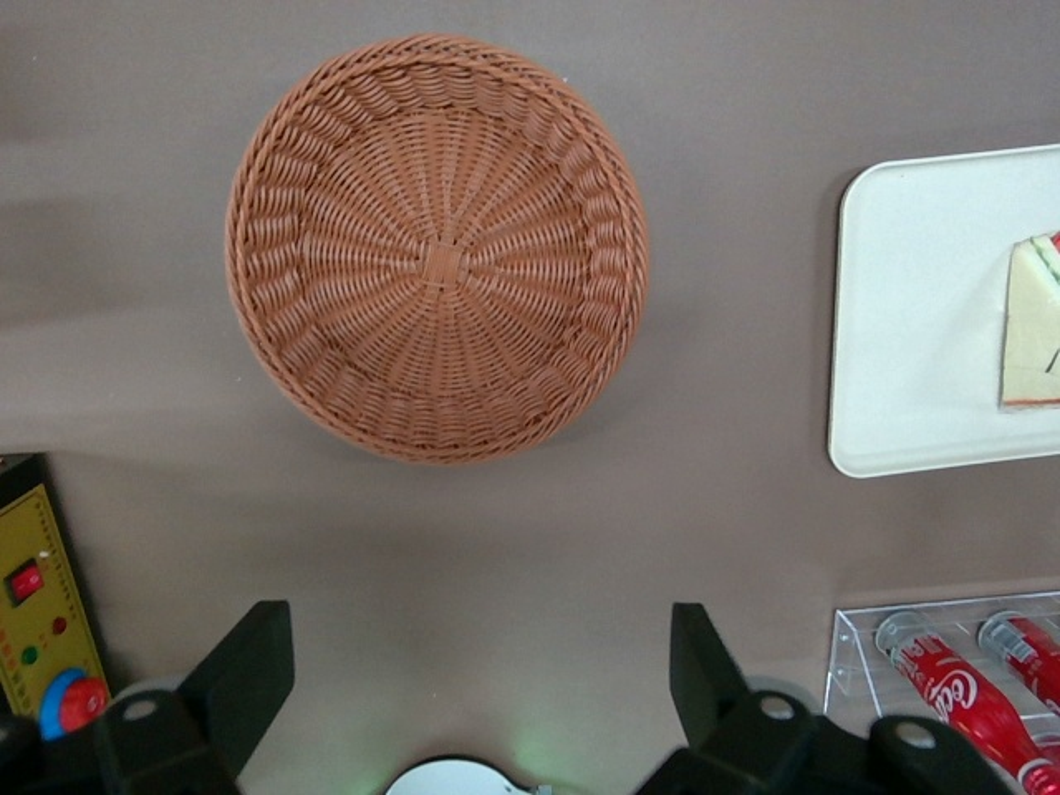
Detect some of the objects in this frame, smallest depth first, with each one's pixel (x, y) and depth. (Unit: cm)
- brown wicker basket: [438, 247]; 47.9 cm
- white rectangular tray: [925, 245]; 51.4 cm
- red soda bottle: [964, 699]; 52.0 cm
- yellow control box: [52, 673]; 52.5 cm
- red soda bottle: [1032, 655]; 57.6 cm
- clear plastic bin: [862, 686]; 65.4 cm

